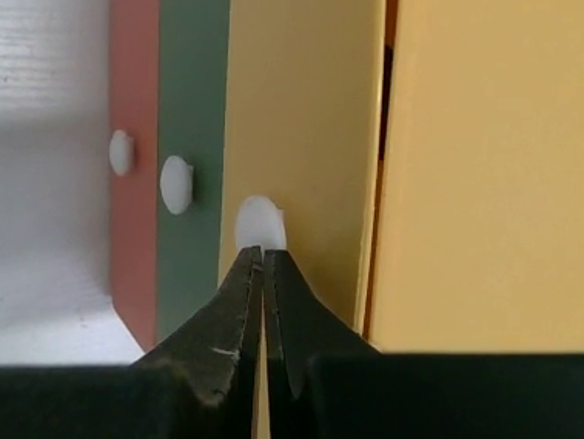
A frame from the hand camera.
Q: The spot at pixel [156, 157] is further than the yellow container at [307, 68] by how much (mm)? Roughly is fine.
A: roughly 109 mm
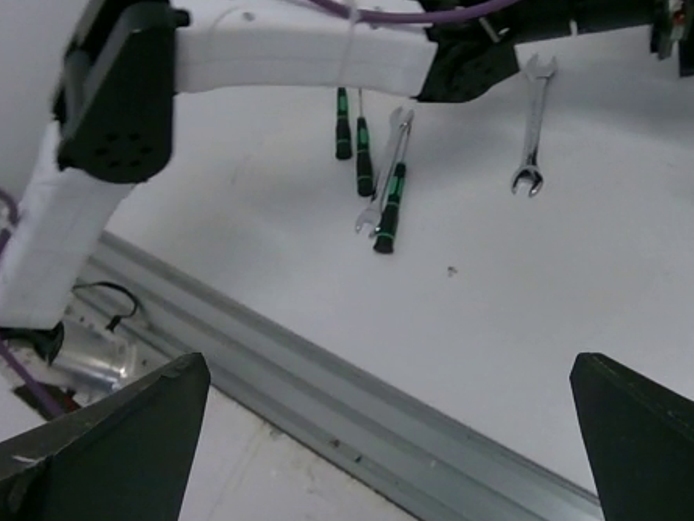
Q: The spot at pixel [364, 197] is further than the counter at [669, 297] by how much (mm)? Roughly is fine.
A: roughly 169 mm
